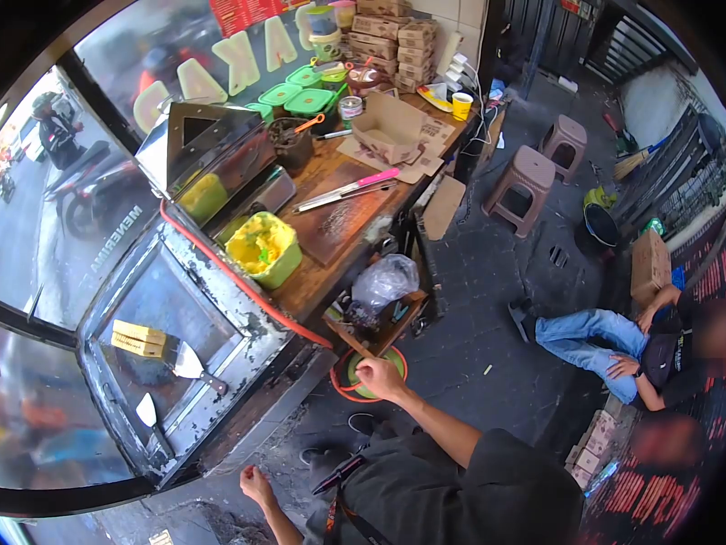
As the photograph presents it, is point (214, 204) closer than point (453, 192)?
Yes

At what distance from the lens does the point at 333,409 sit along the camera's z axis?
134.7 cm

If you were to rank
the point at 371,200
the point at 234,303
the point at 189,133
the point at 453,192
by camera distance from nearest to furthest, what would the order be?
1. the point at 189,133
2. the point at 234,303
3. the point at 371,200
4. the point at 453,192

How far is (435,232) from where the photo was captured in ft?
3.88

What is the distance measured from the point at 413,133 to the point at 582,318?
1172 mm

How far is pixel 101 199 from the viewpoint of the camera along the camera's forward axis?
4.455 feet

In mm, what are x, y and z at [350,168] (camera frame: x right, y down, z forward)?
(-33, -316, 809)

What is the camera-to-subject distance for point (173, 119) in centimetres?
46.5

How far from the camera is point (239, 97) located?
827 millimetres

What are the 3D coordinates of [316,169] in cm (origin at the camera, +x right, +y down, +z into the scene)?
(-14.1, -32.4, 82.8)

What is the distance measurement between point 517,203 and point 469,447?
73.07 inches

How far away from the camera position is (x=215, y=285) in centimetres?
69.5

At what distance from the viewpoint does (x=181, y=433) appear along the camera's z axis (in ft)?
1.74

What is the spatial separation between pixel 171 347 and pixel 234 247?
0.37 metres

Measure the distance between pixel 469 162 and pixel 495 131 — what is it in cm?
29.3

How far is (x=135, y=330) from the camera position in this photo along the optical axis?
59.8cm

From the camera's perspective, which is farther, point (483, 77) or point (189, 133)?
point (483, 77)

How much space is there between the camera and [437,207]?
122.3 centimetres

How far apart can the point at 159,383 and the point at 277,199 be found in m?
0.65

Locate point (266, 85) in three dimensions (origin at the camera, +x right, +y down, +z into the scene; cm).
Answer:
(-36.1, -73.4, 86.8)

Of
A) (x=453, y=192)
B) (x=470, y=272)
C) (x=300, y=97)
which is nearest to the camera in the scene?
(x=300, y=97)

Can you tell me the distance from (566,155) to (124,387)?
298.1 cm
